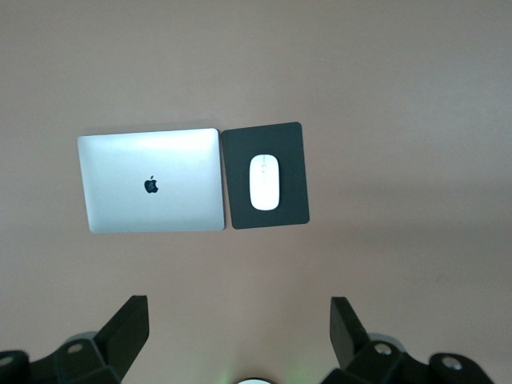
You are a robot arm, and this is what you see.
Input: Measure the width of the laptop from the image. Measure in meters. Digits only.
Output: 0.212
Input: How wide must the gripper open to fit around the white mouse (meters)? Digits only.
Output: 0.057
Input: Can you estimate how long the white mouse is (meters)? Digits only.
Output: 0.110
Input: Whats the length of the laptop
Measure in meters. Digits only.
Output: 0.304
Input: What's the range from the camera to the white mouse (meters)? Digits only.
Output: 0.613
